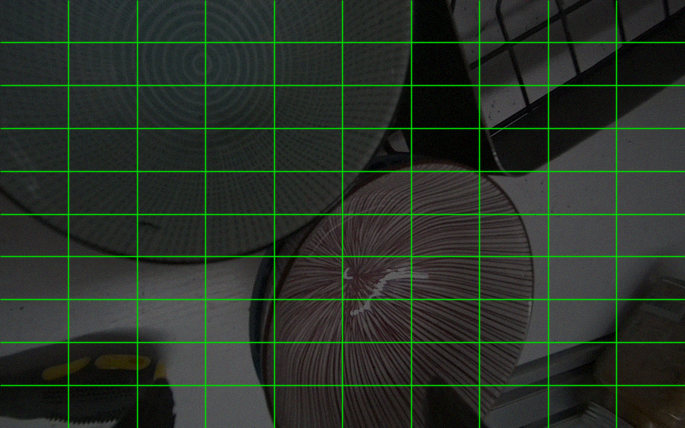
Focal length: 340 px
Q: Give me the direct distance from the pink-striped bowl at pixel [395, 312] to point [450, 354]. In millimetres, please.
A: 29 millimetres
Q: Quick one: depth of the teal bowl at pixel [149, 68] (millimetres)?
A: 106 millimetres
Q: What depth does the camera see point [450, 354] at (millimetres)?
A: 169 millimetres
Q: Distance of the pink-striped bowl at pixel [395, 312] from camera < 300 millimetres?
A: yes
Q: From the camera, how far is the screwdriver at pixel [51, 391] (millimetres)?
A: 128 millimetres
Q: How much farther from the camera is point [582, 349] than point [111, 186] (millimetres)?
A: 192 millimetres
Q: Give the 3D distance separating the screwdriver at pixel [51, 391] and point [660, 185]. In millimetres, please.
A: 387 millimetres
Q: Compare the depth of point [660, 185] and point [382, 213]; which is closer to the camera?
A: point [382, 213]
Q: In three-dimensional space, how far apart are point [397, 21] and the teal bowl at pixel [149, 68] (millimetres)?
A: 82 millimetres
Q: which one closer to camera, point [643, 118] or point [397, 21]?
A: point [397, 21]
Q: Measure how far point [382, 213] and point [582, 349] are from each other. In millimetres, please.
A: 220 millimetres
